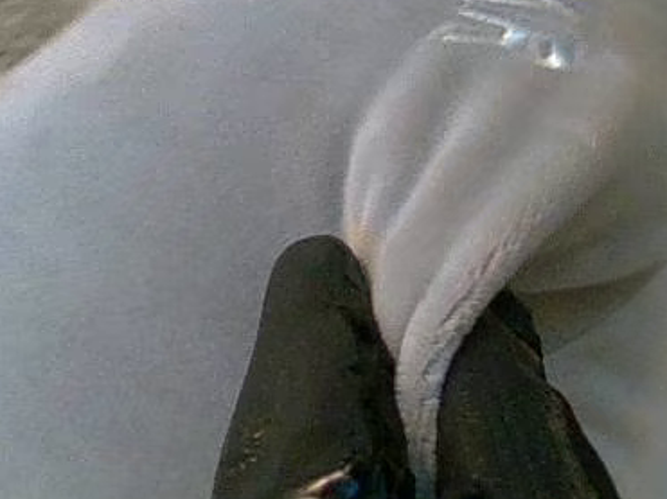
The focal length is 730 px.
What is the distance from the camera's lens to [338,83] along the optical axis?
0.127 meters

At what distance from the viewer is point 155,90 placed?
0.136 metres

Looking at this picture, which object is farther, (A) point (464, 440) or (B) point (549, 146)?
(B) point (549, 146)

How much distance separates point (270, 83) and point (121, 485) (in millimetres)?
73

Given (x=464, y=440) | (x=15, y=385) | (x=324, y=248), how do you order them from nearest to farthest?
(x=464, y=440)
(x=324, y=248)
(x=15, y=385)

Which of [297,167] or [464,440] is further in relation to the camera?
[297,167]

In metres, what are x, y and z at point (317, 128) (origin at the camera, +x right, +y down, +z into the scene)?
(-0.003, -0.020, 0.121)

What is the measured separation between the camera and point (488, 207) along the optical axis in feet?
0.263

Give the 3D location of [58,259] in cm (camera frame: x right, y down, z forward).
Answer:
(-4.5, 0.2, 11.8)

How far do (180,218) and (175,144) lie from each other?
1.7 cm

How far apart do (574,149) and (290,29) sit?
0.235 ft

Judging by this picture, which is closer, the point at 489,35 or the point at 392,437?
the point at 392,437

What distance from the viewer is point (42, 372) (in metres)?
0.108

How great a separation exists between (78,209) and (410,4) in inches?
2.82

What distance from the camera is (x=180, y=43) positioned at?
0.470ft

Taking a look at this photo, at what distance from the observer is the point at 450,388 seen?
0.222 ft

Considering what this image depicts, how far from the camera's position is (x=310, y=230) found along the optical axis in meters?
0.108

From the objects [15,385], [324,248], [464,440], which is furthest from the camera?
[15,385]

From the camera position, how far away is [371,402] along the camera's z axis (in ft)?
0.212

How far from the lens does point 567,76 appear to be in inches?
4.15

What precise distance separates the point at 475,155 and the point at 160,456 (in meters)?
0.056

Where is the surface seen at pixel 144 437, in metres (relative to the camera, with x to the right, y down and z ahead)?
(-0.025, 0.025, 0.097)

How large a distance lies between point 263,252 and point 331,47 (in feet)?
0.153
